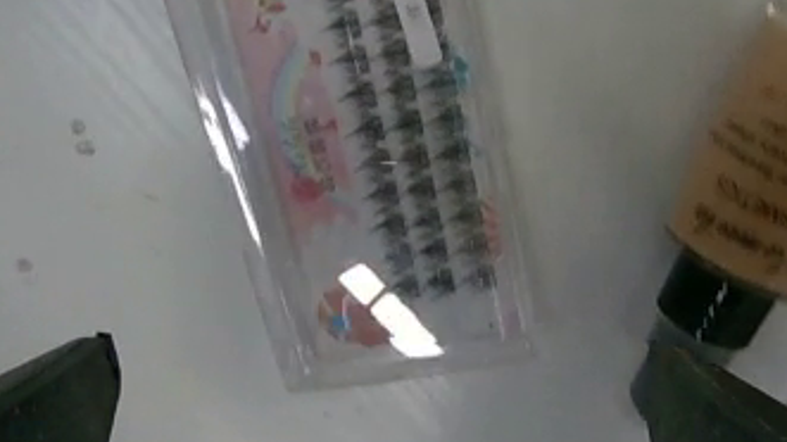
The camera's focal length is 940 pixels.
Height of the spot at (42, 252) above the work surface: 0.0 cm.
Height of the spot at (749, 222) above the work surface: 3.2 cm.
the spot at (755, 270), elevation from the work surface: 3.3 cm.
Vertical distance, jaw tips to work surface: 7.7 cm.
